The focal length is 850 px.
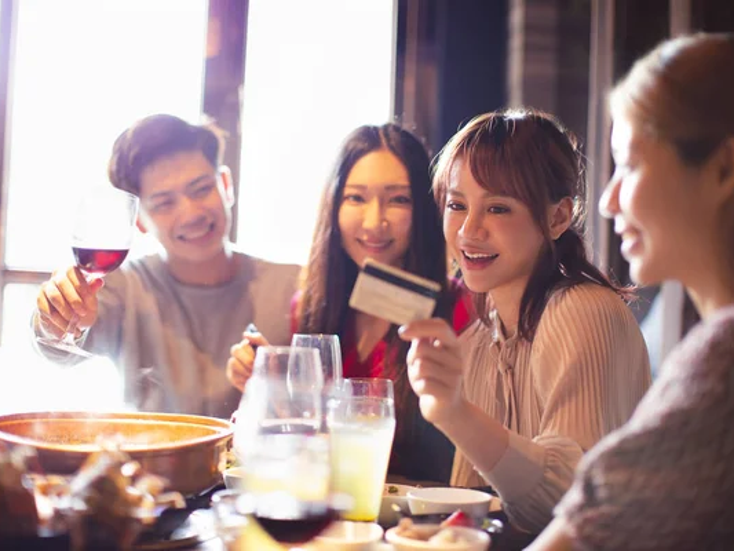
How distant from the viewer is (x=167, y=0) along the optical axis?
11.4ft

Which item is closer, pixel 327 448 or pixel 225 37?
pixel 327 448

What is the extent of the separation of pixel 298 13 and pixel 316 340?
2.46m

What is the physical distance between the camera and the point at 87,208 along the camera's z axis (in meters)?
1.67

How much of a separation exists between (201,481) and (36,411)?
1.08 feet

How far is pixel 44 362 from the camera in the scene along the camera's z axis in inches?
94.5

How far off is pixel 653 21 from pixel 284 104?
155 centimetres

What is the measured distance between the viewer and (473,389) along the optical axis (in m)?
1.80

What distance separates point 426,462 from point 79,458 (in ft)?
3.72

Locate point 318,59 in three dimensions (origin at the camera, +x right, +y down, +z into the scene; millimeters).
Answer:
(-208, -930, 3682)

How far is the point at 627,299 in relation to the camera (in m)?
1.76

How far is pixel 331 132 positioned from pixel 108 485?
3015mm

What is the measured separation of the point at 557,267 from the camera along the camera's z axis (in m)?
1.71

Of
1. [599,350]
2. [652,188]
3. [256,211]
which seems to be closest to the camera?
[652,188]

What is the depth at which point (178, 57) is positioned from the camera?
345 cm

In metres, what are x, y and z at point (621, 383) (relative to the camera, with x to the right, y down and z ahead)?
(0.46, 0.19, 1.53)

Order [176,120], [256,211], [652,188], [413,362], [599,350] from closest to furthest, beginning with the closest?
[652,188] < [413,362] < [599,350] < [176,120] < [256,211]

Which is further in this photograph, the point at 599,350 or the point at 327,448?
the point at 599,350

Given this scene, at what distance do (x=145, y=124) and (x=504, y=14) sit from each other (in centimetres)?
196

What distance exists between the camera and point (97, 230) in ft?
5.51

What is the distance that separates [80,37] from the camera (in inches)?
131

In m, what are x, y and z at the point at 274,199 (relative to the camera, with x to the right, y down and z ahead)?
(-0.39, -0.32, 3.62)

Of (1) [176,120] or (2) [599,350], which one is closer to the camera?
(2) [599,350]
